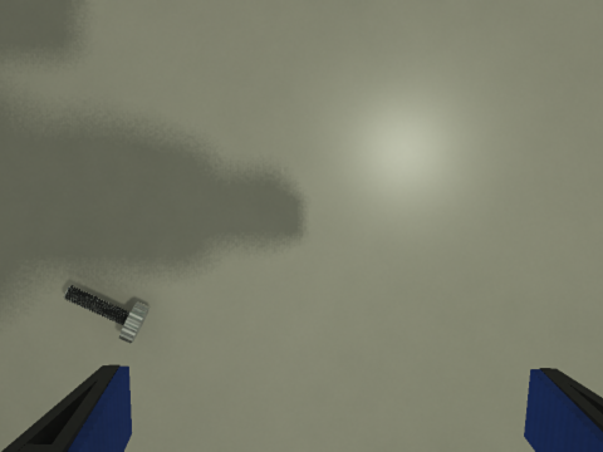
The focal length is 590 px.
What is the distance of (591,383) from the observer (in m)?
0.30

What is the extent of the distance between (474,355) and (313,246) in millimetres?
96

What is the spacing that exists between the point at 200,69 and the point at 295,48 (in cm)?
4.4

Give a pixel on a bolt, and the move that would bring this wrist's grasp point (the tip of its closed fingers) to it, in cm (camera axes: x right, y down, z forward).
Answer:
(111, 312), offset (-9.4, 0.7, 15.9)

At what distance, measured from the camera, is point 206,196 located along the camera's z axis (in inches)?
10.77

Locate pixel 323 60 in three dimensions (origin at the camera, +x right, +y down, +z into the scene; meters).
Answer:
(0.010, -0.073, 0.263)

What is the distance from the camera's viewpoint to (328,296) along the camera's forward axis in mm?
284

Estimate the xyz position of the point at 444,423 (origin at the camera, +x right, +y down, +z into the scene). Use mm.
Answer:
(71, 99, 299)

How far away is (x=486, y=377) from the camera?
0.29 metres

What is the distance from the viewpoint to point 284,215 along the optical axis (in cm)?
27.6

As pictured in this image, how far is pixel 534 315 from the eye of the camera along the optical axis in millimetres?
288

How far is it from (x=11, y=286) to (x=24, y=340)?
0.03 m

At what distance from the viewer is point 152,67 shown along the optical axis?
262mm

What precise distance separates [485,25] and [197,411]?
0.23 metres

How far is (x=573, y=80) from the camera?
26.7 cm
